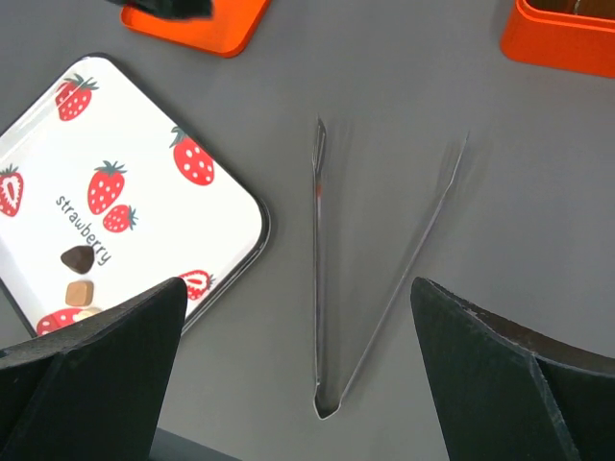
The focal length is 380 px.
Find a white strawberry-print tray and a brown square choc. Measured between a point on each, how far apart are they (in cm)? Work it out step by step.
White strawberry-print tray: pixel (101, 173), depth ≈ 43.0 cm
Brown square choc: pixel (80, 292), depth ≈ 38.9 cm
Gap in the image plane ≈ 13.1 cm
Depth gap = 43.0 - 38.9 = 4.1 cm
Distance = √(gap in the image plane² + depth gap²) = √(13.1² + 4.1²) = 13.7 cm
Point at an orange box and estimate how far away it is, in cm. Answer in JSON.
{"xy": [223, 34], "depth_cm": 44.3}
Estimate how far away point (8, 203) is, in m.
0.446
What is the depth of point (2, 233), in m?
0.436
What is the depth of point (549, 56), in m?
0.346
